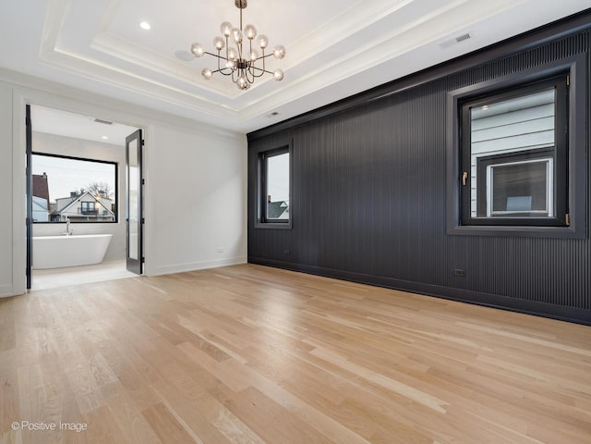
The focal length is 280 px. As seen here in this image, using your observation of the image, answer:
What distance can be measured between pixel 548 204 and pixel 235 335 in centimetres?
327

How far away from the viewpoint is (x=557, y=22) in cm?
260

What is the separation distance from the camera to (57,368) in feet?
5.81

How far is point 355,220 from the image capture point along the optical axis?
4.30 metres

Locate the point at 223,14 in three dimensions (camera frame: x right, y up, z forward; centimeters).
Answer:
(-79, 228, 309)

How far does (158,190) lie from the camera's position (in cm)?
488

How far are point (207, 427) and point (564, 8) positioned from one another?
4055 mm

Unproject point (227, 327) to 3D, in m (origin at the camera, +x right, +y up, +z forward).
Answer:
(-0.59, -0.92, 2.44)

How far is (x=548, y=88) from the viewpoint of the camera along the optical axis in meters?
2.82

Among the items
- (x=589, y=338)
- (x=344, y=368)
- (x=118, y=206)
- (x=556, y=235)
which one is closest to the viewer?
(x=344, y=368)

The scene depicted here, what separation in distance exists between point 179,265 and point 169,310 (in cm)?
235

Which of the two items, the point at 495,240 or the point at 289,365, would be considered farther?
the point at 495,240

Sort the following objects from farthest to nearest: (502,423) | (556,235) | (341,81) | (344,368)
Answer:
(341,81) → (556,235) → (344,368) → (502,423)

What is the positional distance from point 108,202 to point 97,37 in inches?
186

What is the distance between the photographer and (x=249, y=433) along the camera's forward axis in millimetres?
1229

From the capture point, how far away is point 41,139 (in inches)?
240

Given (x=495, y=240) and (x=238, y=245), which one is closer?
(x=495, y=240)

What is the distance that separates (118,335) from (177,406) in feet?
3.99

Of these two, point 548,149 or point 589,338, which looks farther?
point 548,149

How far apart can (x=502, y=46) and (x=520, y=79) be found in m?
0.38

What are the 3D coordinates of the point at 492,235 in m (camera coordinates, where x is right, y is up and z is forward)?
(2.15, -0.15, 3.07)

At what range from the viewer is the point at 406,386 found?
1.58 meters

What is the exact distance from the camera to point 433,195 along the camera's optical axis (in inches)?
138
